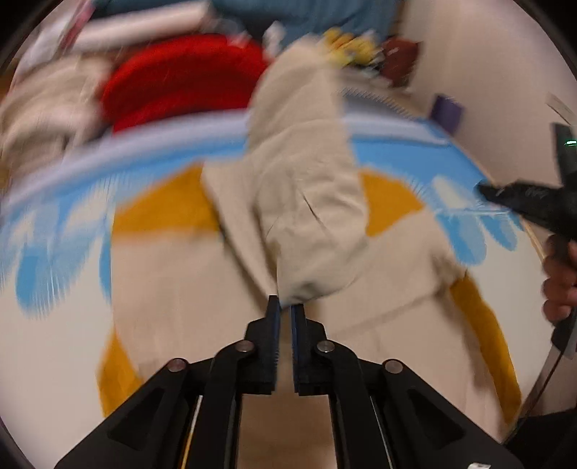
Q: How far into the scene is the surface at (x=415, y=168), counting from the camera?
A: 21.9 inches.
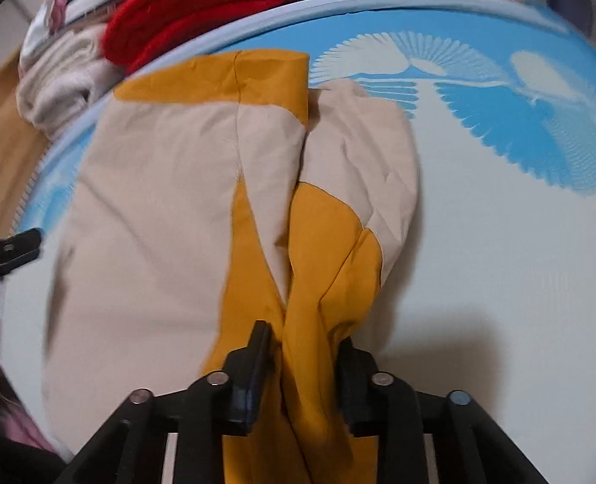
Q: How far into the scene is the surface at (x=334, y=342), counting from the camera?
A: 3.7 inches.
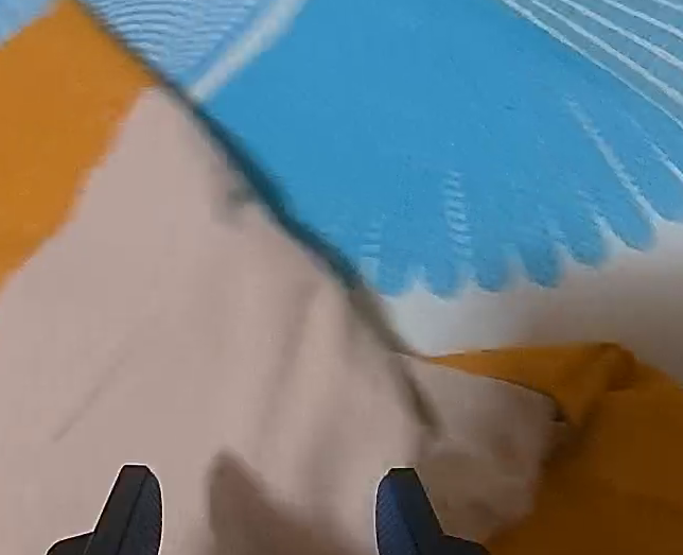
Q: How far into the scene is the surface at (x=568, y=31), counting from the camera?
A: 7.7 inches.
